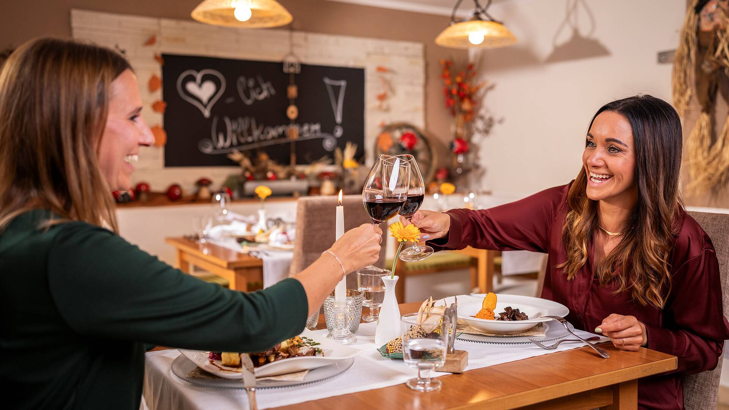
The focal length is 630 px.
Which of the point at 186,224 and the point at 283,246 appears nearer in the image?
the point at 283,246

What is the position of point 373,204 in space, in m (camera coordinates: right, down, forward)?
(0.02, 0.00, 1.34)

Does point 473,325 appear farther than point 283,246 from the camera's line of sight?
No

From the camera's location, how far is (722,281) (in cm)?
161

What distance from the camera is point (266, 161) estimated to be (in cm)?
514

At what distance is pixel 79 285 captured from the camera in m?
0.90

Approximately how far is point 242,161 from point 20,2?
74.1 inches

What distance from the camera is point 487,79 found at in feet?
19.8

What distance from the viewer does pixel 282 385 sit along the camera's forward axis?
1.10 meters

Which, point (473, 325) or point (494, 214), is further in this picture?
point (494, 214)

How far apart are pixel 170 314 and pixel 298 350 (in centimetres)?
35

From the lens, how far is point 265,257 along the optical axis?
2.90 m

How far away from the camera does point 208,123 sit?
5.01 m

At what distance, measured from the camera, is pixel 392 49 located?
578 cm

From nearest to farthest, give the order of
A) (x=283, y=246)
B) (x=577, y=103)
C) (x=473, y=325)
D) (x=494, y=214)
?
(x=473, y=325), (x=494, y=214), (x=283, y=246), (x=577, y=103)

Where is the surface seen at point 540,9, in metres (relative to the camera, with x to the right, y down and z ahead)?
(1.53, -1.70, 5.44)

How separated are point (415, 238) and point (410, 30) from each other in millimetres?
4908

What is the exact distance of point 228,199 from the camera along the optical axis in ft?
11.7

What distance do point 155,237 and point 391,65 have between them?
2705 mm

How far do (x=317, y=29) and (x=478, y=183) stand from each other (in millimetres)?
2170

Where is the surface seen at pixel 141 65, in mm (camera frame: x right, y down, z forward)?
(-1666, -1040, 4668)

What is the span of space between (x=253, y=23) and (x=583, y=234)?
2372mm

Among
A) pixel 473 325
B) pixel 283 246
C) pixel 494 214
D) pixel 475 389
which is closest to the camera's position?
pixel 475 389
